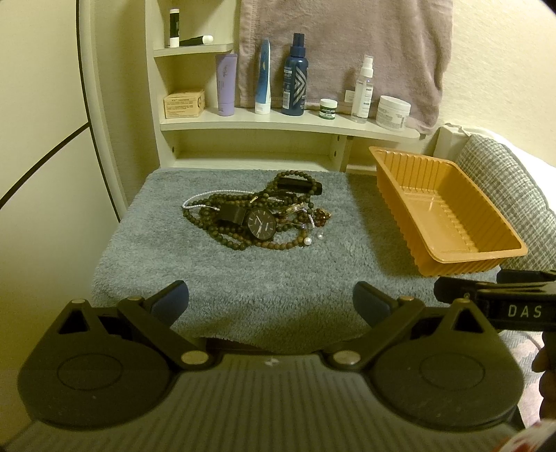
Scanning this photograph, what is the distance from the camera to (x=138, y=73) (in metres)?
0.41

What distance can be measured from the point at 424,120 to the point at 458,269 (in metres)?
0.35

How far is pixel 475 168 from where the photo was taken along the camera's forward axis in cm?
38.4

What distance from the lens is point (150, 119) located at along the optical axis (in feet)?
1.58

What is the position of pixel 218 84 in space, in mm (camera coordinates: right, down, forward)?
(-90, -228, 387)

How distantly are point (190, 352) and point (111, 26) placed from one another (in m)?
0.57

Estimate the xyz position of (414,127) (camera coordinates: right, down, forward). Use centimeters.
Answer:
(30.7, -20.0, 47.1)

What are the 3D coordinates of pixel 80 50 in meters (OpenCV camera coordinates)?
(-0.355, -0.316, 0.300)

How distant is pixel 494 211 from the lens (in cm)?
31.0

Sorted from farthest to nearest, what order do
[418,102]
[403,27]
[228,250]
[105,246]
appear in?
1. [105,246]
2. [418,102]
3. [403,27]
4. [228,250]

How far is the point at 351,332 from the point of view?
23.6 cm

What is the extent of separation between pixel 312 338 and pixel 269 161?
0.36 m

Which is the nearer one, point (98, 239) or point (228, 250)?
point (228, 250)

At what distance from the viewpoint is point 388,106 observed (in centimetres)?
40.8

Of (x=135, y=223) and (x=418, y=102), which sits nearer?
(x=135, y=223)

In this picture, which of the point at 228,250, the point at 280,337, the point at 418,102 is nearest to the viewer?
the point at 280,337

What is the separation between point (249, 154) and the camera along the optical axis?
0.52 meters

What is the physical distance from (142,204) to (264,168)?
231mm

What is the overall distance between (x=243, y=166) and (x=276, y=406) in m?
0.47

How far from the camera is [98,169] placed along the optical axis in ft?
1.51

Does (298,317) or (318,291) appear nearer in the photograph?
(298,317)

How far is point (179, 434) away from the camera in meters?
0.03

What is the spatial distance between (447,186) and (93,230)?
2.434 feet
